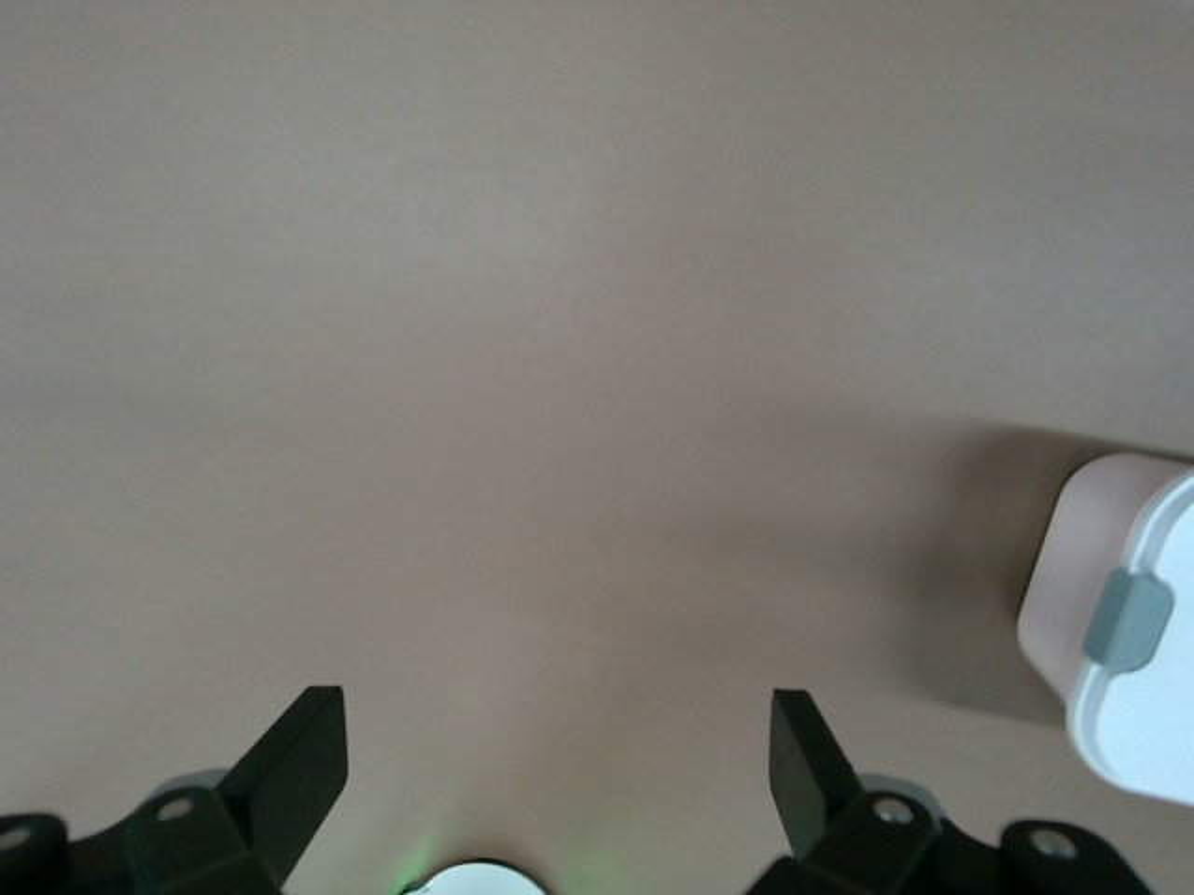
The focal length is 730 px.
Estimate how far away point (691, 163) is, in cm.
56.6
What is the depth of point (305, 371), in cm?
62.1
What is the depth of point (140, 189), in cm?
59.7
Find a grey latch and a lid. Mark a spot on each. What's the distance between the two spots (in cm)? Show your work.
Grey latch: at (1133, 610), depth ≈ 45.5 cm
Lid: at (1133, 694), depth ≈ 47.0 cm
Gap in the image plane ≈ 6.0 cm
Depth gap = 47.0 - 45.5 = 1.5 cm
Distance = √(gap in the image plane² + depth gap²) = √(6.0² + 1.5²) = 6.2 cm
